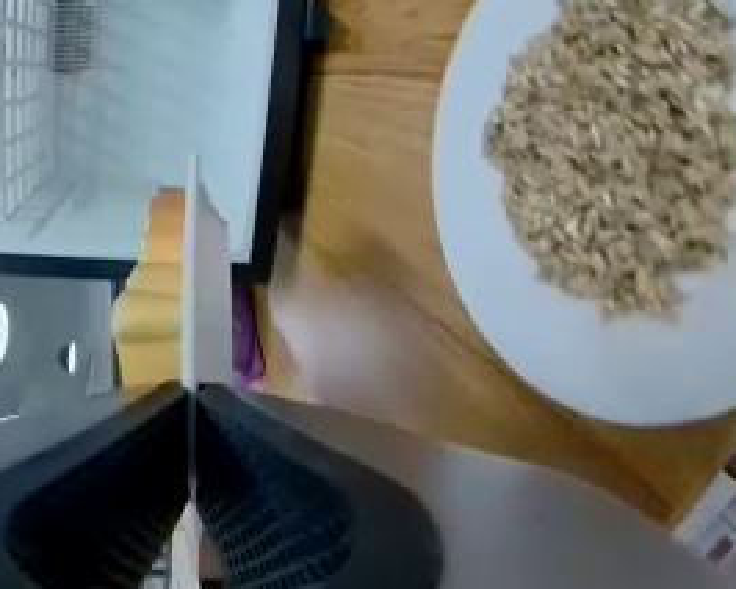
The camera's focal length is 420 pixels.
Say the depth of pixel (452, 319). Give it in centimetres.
20.9 cm or so.
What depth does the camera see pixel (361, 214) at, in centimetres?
About 27.9 cm from the camera.
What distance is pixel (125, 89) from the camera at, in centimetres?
38.6 cm.
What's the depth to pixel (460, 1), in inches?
Roughly 6.9 in from the viewpoint.
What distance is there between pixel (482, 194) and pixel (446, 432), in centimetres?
It comes to 11.3 cm.
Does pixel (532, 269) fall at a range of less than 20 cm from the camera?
Yes
